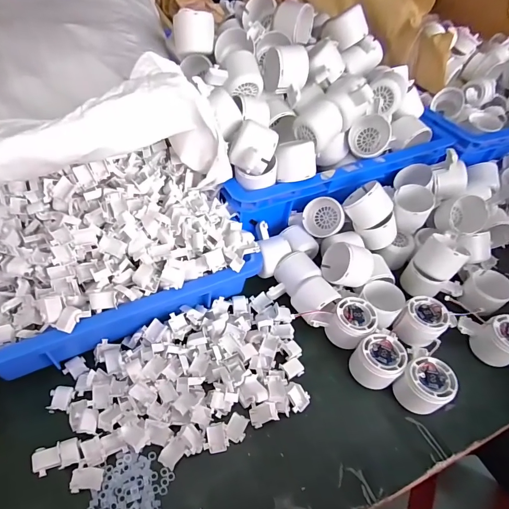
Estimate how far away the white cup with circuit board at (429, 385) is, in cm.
45.0
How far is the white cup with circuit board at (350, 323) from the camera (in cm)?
49.7
